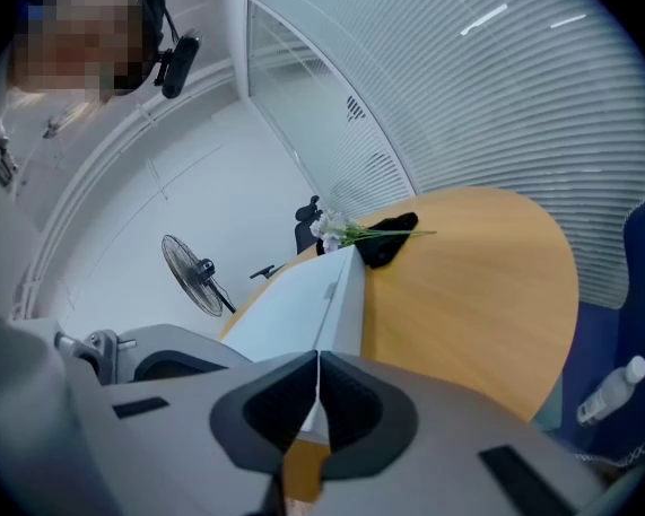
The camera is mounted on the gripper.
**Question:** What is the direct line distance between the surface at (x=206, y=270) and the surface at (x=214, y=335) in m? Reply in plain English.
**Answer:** About 1.01 m apart.

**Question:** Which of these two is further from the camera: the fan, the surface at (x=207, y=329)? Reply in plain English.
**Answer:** The surface at (x=207, y=329), I'd say.

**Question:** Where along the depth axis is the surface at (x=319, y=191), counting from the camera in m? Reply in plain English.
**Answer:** 1.63 m.

